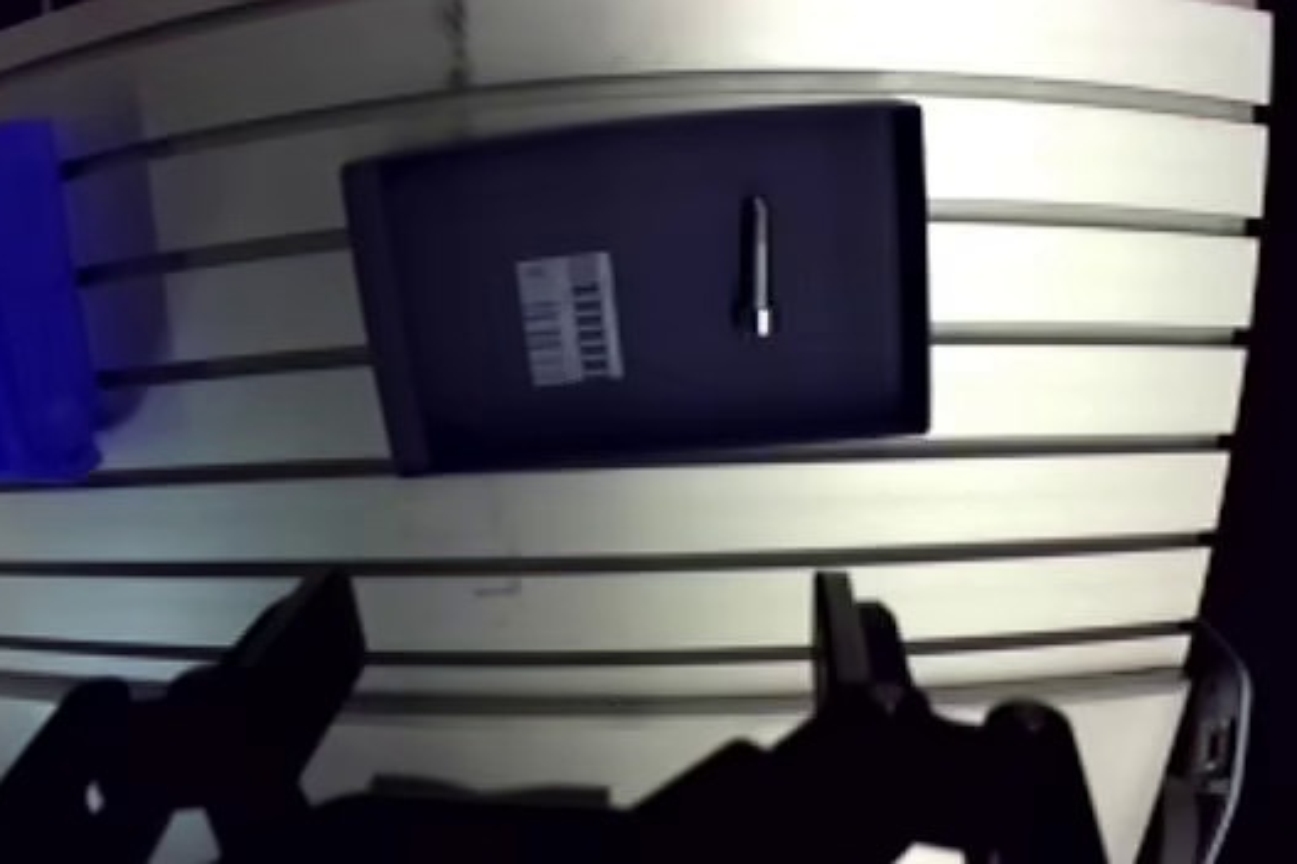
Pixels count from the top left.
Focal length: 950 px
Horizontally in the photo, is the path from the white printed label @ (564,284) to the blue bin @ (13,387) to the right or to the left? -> left
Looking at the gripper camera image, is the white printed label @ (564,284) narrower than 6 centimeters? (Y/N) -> Y
